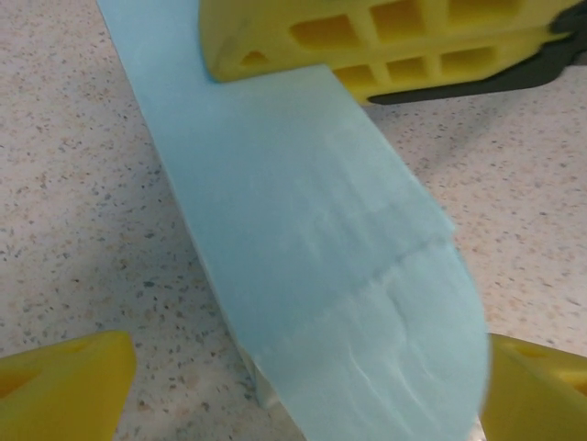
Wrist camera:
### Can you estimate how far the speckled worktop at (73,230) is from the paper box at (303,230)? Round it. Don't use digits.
Sixteen centimetres

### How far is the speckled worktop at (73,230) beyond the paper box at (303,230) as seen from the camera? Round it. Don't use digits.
Twelve centimetres

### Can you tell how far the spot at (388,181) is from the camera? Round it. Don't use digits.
Six centimetres

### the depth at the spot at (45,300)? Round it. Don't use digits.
Sixteen centimetres

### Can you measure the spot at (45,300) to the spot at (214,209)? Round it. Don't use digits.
Fourteen centimetres

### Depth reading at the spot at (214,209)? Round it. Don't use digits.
Seven centimetres

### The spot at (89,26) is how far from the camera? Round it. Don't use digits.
Twenty-seven centimetres

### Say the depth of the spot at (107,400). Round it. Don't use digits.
Eight centimetres

